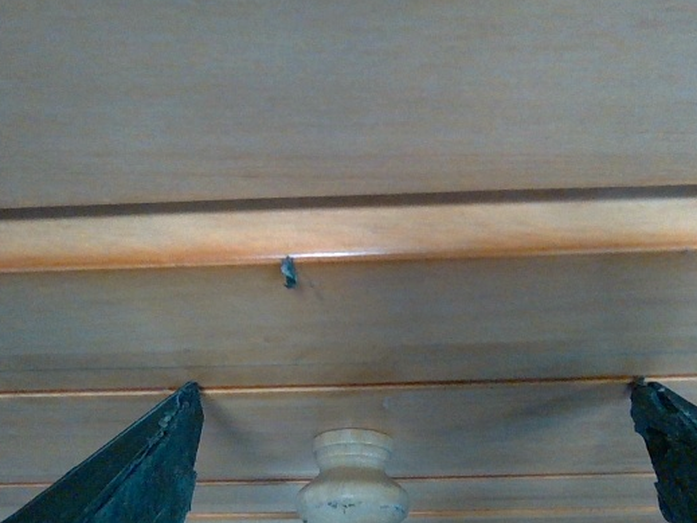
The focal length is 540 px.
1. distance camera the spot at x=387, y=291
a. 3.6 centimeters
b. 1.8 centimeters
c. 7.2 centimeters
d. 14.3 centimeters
c
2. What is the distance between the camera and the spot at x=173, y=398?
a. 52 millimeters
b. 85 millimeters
b
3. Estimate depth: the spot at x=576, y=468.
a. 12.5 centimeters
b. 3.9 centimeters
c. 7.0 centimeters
a
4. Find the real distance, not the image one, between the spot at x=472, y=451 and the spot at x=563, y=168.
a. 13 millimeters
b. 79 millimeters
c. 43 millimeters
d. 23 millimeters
b
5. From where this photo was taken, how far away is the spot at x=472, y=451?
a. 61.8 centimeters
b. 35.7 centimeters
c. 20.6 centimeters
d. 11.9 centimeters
d
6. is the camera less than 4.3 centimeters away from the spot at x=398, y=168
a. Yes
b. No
b
